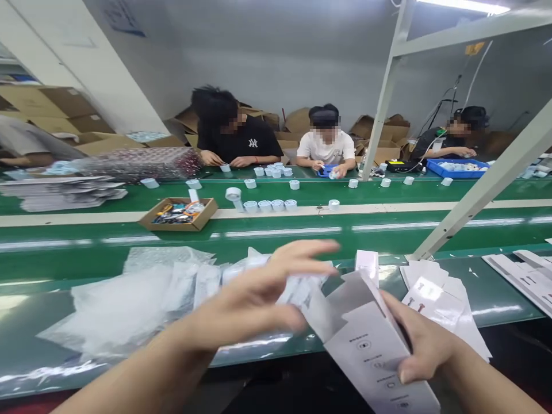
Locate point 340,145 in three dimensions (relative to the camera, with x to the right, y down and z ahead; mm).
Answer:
(452, -594, 1255)

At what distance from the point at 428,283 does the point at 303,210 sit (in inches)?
24.72

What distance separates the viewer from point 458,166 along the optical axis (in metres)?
0.961

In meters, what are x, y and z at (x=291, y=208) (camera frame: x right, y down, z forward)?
(0.076, 0.010, 0.904)

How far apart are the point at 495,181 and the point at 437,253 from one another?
0.491m

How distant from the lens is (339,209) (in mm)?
864

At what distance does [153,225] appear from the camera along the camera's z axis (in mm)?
949

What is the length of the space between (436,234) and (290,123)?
3.787m

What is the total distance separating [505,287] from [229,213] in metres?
1.160

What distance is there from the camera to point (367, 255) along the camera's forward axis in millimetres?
542

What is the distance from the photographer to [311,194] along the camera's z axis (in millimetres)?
1140

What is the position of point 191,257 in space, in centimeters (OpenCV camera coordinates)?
(-26.4, 22.1, 73.0)

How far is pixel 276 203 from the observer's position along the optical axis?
915 mm

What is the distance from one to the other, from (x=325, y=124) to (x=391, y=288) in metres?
1.173

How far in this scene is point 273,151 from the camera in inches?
57.81

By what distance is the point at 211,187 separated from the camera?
129.6 cm

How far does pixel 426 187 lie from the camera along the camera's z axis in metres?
1.045

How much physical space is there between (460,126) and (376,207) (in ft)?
5.068
